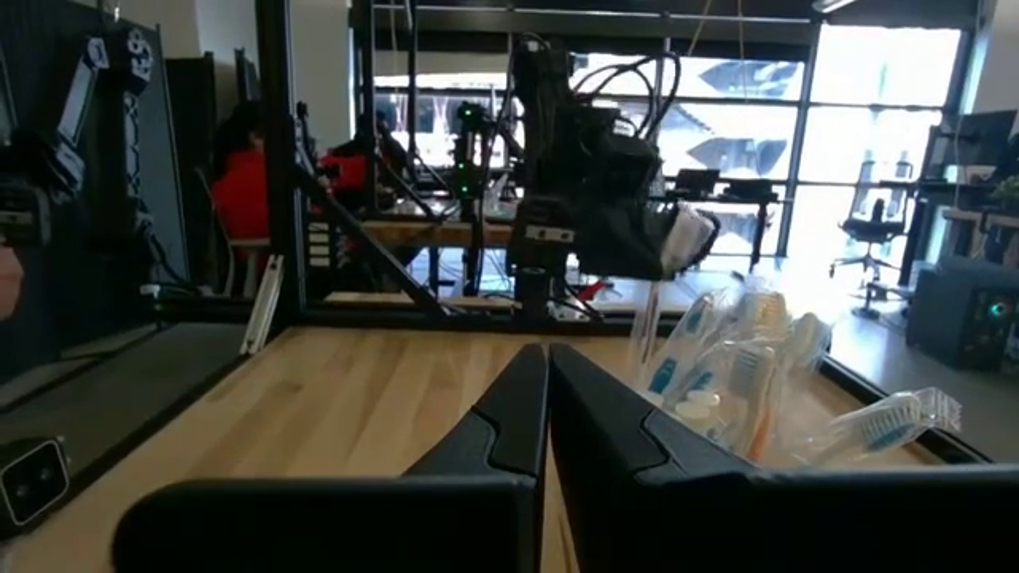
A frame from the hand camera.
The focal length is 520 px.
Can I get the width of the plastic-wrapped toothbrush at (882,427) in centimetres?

2.0

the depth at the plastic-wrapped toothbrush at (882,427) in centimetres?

22.5

